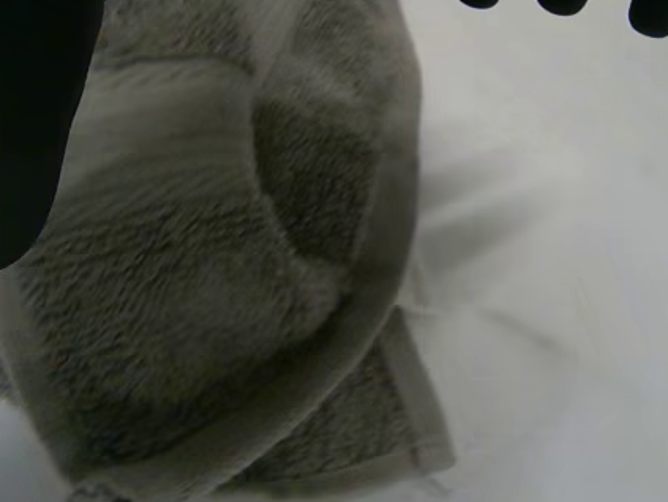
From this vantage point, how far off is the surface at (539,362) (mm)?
234 millimetres.

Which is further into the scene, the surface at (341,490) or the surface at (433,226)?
The surface at (433,226).

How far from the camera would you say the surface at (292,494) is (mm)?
177 millimetres.

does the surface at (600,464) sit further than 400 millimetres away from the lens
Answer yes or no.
No.

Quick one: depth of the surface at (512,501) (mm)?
199 millimetres.

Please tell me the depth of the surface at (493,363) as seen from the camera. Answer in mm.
224 millimetres.

